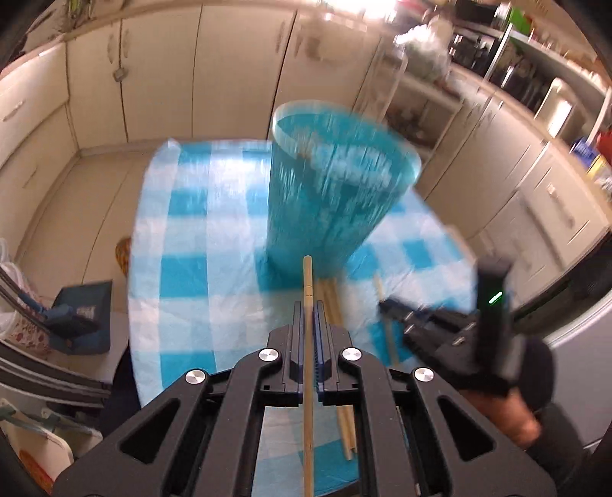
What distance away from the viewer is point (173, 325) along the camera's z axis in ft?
0.651

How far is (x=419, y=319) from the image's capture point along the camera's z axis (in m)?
0.217

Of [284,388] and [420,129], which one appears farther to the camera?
[420,129]

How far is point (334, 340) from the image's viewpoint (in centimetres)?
8.6

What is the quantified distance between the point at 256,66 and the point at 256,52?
0.069 m

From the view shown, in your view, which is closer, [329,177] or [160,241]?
[329,177]

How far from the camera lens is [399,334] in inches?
9.94

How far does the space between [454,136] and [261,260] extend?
3.367 ft

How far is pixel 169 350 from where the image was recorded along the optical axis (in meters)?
0.183

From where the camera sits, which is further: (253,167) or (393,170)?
(253,167)

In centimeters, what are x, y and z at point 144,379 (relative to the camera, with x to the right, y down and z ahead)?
(-14.8, 12.2, 15.6)

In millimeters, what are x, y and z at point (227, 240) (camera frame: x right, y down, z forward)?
(-92, -9, 274)

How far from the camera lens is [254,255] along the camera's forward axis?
0.274 m

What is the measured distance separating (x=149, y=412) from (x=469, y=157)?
1.102 m

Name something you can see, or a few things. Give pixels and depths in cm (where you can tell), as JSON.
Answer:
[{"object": "wooden chopstick", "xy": [308, 279]}, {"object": "blue box", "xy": [82, 317]}, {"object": "teal cut-out basket", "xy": [337, 191], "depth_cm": 15.6}]

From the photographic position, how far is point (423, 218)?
401mm

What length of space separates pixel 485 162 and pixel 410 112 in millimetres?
403

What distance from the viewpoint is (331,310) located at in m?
0.253
